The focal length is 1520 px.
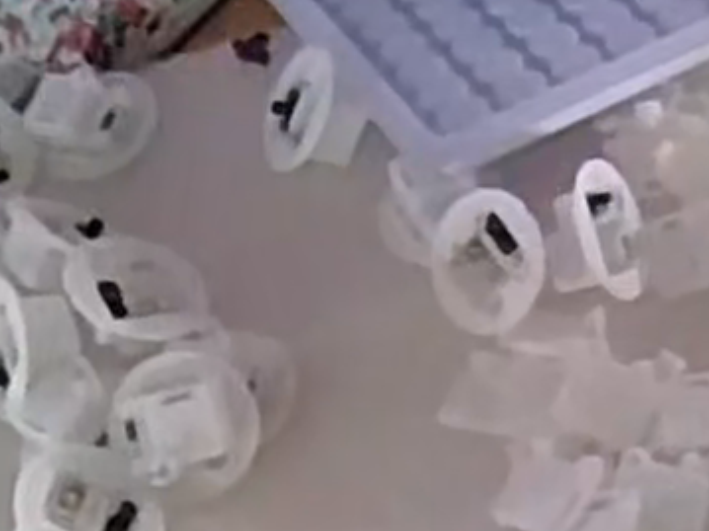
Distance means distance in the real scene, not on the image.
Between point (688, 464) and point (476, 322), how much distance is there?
6.0cm

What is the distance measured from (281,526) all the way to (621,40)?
0.459 ft

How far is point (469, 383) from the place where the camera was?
0.344m

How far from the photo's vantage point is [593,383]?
33.2 cm

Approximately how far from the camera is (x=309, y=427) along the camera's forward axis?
0.353 meters

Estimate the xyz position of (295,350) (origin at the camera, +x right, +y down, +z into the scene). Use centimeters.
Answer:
(-1.3, 2.0, 36.6)

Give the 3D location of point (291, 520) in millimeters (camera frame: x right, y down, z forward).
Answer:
(-13, 55, 341)

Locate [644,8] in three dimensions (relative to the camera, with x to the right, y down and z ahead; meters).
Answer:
(0.072, -0.064, 0.374)

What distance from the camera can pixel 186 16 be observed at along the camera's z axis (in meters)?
0.438

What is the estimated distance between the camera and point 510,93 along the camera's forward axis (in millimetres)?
363

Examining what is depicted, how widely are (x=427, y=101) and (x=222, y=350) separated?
0.248 ft

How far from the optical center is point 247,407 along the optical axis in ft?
1.143

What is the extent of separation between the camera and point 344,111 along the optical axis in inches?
15.04

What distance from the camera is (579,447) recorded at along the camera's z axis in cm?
32.8

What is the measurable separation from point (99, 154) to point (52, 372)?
68 mm

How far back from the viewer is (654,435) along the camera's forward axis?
1.066ft
